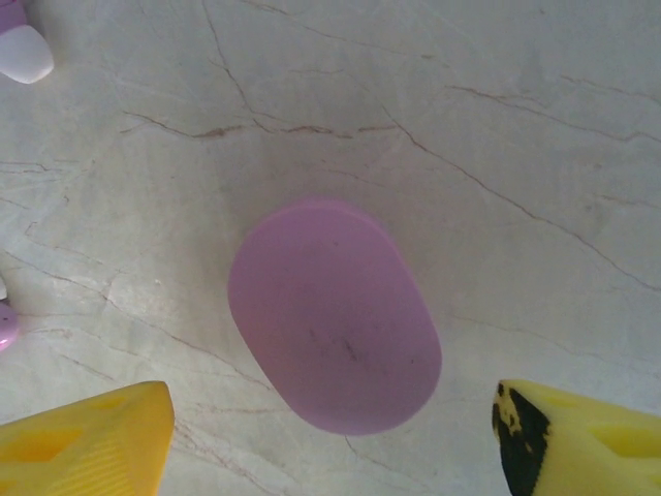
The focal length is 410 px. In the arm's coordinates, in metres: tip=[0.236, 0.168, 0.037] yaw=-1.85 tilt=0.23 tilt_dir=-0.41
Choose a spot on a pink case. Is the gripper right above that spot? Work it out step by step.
Pink case: pixel (334, 314)
Spot straight below the gripper: (331, 395)
Gap right in the picture ≈ 0.000 m
Gap up in the picture ≈ 0.021 m
Picture right, in the arm's axes = (cos(yaw), sin(yaw)) = (cos(-1.85), sin(-1.85)) = (-0.276, -0.961)
Picture up, in the arm's axes = (-sin(yaw), cos(yaw)) = (0.961, -0.276)
Move = gap right × picture right + gap up × picture up = 0.000 × (-0.276, -0.961) + 0.021 × (0.961, -0.276) = (0.020, -0.006) m
New position = tip + move = (0.236, 0.168) + (0.020, -0.006) = (0.256, 0.162) m
Length of the move = √(0.020² + (-0.006)²) = 0.021 m
Lined up (within 0.02 m)? 0.021 ≥ 0.02, so no
